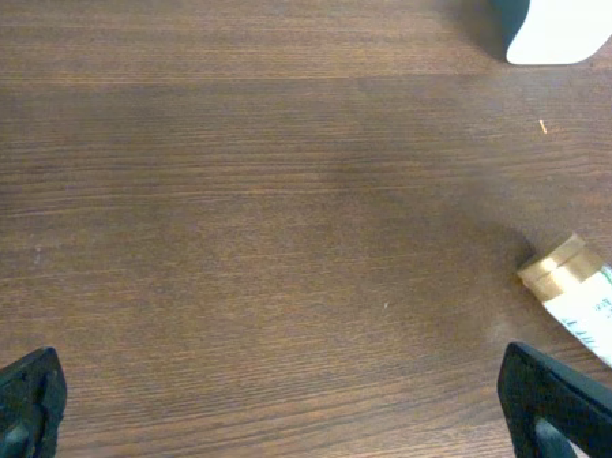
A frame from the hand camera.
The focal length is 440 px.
Is the gripper to the left of the tube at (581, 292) in the image? -> Yep
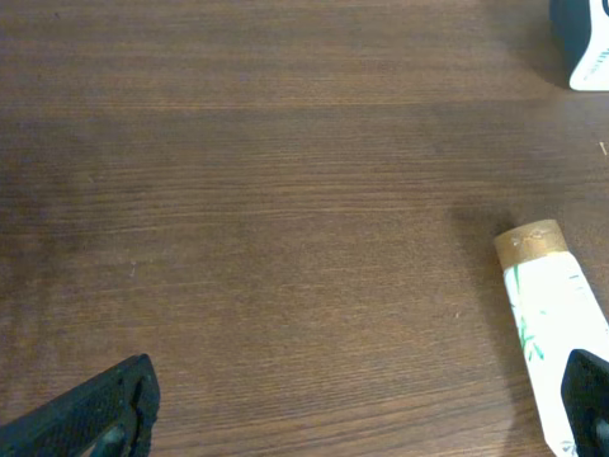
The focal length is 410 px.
Is the gripper to the left of the white tube in the image? -> Yep
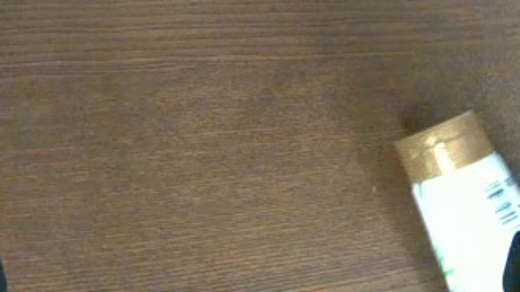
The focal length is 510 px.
Is the gripper to the left of the white tube in the image? -> Yep
